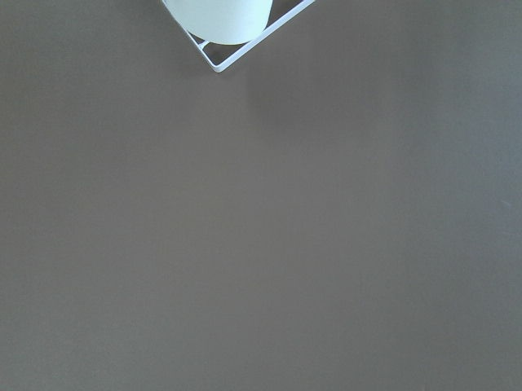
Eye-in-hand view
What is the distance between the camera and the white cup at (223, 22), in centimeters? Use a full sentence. The white cup at (223, 22) sits 24.7cm from the camera.
